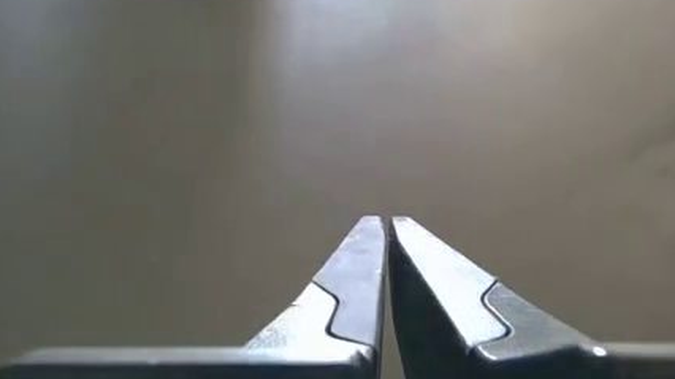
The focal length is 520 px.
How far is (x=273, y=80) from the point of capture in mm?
263

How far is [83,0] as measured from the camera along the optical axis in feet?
0.935

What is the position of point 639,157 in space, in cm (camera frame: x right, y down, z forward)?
(15.4, -1.6, 25.8)

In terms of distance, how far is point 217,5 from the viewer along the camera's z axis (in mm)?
293

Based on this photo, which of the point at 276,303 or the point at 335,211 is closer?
the point at 276,303

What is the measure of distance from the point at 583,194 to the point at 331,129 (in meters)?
0.124

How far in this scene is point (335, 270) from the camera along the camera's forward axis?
8.0 centimetres

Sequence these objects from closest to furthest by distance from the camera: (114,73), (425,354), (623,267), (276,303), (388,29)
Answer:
(425,354) → (276,303) → (623,267) → (114,73) → (388,29)

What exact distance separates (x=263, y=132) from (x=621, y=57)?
0.220 meters

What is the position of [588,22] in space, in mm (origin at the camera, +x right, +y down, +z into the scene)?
(160, -106, 317)

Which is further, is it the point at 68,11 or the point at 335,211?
the point at 68,11

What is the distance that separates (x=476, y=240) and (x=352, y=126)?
8.0 centimetres

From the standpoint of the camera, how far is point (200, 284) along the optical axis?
0.663ft

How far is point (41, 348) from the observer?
0.185m

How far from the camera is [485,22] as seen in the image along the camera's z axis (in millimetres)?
307

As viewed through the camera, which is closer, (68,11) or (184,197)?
(184,197)

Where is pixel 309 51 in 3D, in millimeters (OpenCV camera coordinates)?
(-15, -76, 278)

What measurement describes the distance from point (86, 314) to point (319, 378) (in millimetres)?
184

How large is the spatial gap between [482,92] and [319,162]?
0.333 ft

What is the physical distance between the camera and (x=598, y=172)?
0.820 feet

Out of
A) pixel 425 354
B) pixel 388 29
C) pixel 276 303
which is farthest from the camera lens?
pixel 388 29

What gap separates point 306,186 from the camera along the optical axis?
9.06 inches

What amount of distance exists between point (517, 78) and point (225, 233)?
0.589 ft
